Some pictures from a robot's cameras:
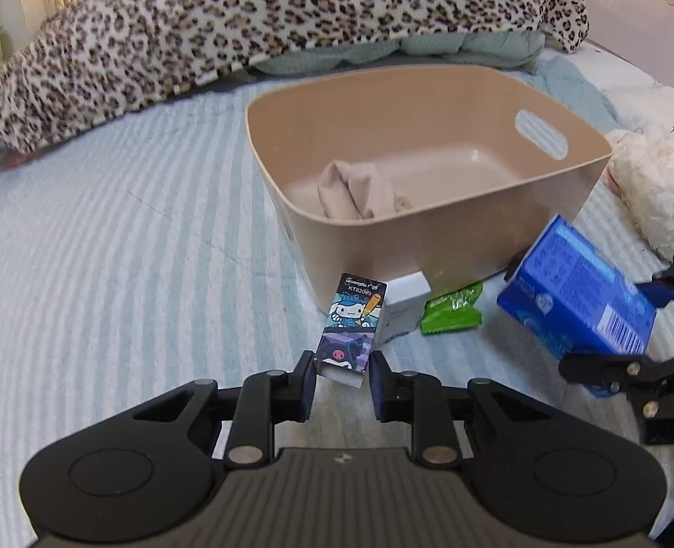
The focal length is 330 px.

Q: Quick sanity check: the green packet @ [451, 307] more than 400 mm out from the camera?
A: No.
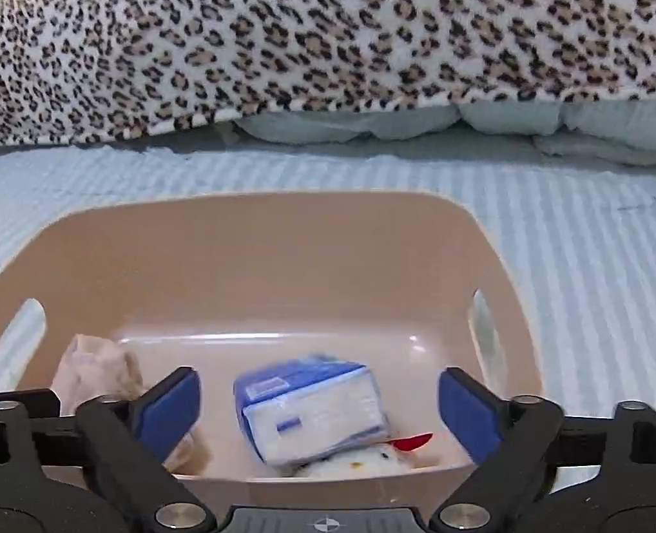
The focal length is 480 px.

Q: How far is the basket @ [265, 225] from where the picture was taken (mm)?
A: 325 mm.
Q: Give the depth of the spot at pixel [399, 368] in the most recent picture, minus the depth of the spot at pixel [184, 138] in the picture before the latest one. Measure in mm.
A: -87 mm.
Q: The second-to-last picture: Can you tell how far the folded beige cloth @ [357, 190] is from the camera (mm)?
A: 236 mm.
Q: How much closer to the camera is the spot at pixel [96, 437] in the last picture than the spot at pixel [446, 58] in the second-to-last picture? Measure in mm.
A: 535 mm.
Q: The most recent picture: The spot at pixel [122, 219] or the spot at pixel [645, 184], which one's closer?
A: The spot at pixel [122, 219].
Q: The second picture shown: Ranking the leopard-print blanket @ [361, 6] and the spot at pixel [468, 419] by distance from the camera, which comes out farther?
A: The leopard-print blanket @ [361, 6].
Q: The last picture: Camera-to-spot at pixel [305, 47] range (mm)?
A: 524 mm.
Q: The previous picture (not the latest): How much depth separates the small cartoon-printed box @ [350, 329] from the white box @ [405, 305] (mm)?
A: 47 mm.
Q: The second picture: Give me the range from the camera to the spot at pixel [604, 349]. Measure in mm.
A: 321 mm.
